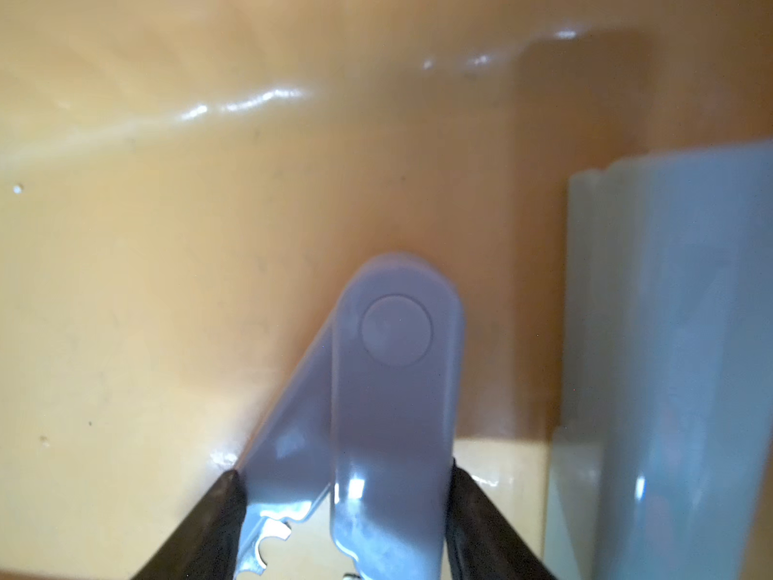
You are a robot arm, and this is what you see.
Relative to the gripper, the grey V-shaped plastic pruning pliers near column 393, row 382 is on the right.
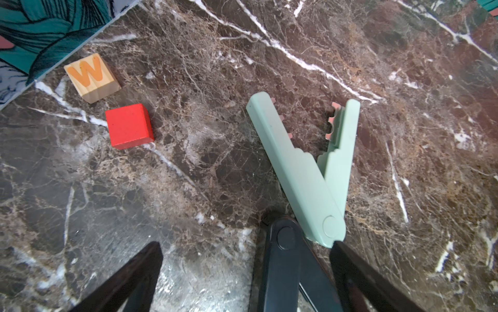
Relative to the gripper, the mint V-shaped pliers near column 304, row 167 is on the right.
